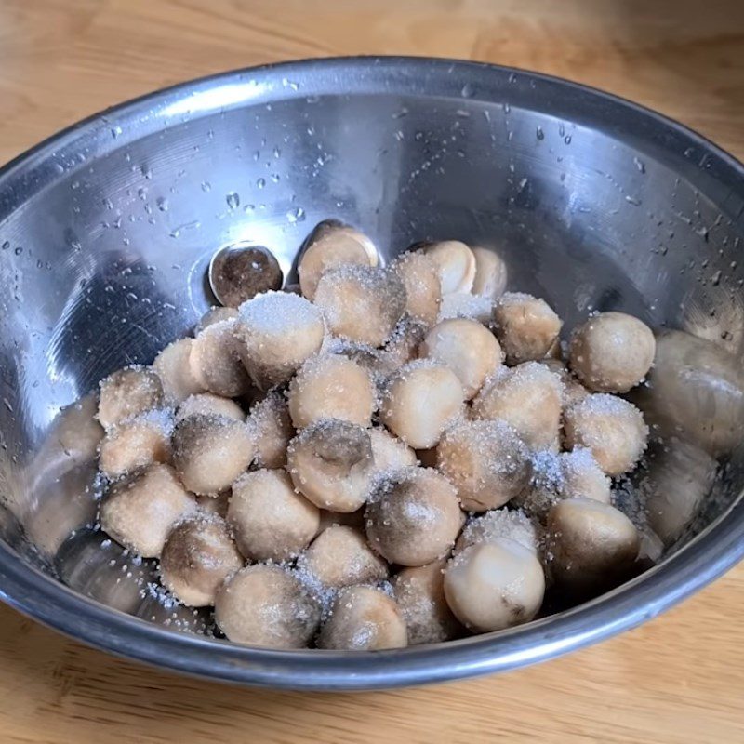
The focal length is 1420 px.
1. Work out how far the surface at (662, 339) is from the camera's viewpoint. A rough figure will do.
Roughly 47 cm.
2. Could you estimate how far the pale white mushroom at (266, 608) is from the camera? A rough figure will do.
Close to 40 cm.
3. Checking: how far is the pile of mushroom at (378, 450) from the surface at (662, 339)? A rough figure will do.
Straight line: 11 cm.
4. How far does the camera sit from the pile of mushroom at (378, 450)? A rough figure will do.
Estimated at 44 cm.
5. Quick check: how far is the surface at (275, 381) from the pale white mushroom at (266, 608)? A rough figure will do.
They're about 8 cm apart.
